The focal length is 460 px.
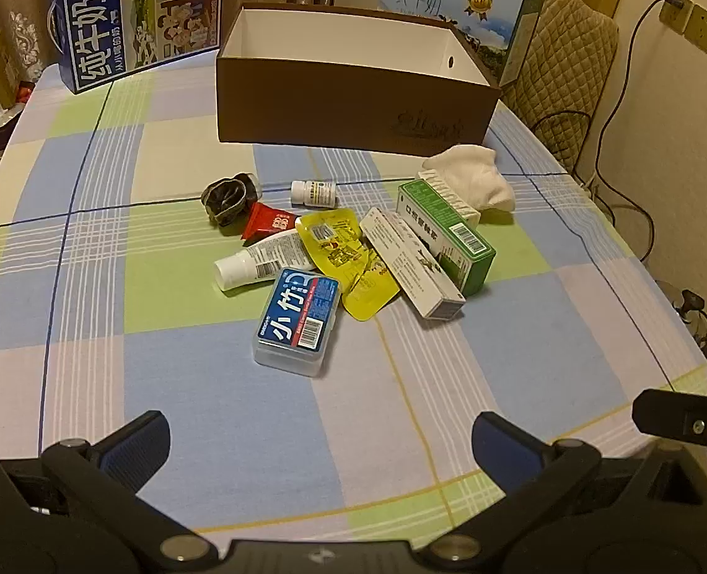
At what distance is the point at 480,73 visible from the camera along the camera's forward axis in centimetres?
56.5

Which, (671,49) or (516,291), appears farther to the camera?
(671,49)

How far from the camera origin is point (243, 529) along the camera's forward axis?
28.0 centimetres

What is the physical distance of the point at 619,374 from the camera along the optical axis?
0.417 meters

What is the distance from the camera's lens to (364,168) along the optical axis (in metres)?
0.558

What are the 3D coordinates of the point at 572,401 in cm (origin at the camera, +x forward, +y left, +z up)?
(38.9, -20.6, -10.5)

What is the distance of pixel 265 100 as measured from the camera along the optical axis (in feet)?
1.674

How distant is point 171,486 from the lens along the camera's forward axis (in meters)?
0.290

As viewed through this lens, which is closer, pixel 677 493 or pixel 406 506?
pixel 677 493

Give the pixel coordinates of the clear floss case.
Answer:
(297, 323)

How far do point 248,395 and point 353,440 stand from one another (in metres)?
0.088

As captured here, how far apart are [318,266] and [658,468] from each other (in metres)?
0.361

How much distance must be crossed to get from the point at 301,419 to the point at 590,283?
1.209 feet

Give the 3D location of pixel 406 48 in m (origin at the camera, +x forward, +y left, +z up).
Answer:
(0.699, -0.093, 0.399)

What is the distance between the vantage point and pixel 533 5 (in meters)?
0.656

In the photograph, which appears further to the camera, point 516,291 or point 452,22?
point 452,22

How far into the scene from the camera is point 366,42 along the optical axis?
68.7cm

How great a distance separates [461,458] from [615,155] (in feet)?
3.379
